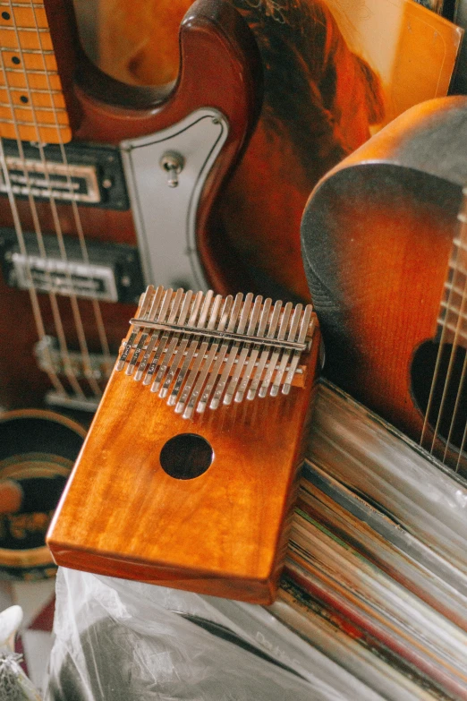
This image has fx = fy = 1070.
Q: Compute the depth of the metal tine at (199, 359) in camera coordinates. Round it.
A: approx. 71 centimeters
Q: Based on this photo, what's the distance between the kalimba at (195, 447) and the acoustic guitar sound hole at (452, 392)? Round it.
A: approx. 19 centimeters
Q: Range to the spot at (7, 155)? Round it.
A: approx. 86 centimeters
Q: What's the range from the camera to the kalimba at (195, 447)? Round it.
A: approx. 69 centimeters
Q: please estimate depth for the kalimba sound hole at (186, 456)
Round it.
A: approx. 69 centimeters
